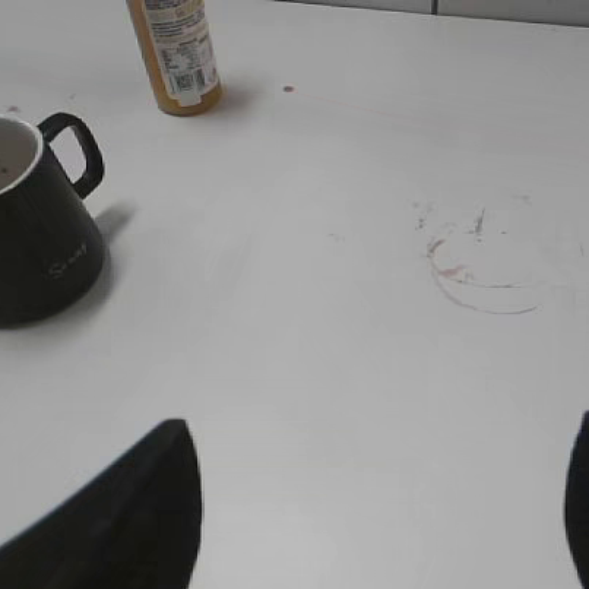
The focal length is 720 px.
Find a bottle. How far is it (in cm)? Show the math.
Location: (173, 29)
Edge pixels: (145, 60), (211, 47)
Apparent size = √((211 - 145)² + (60 - 47)²) = 67 px
Physical size ≈ 4.7 cm
Depth = focal length · physical size / apparent size = 720 · 4.7 / 67 = 50.5 cm
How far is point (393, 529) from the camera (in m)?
0.333
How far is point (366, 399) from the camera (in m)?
0.379
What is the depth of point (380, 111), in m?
0.544
